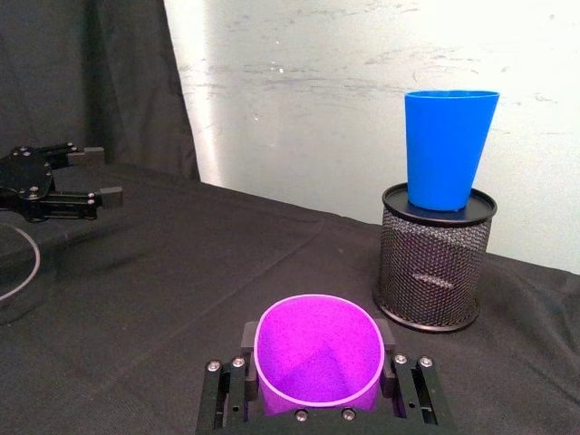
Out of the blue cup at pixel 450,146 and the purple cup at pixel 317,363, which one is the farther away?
The blue cup
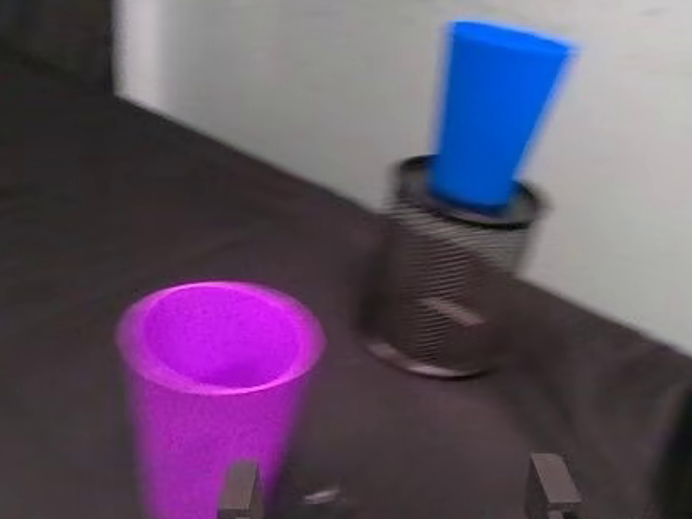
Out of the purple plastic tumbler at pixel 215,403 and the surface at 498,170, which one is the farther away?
The surface at 498,170
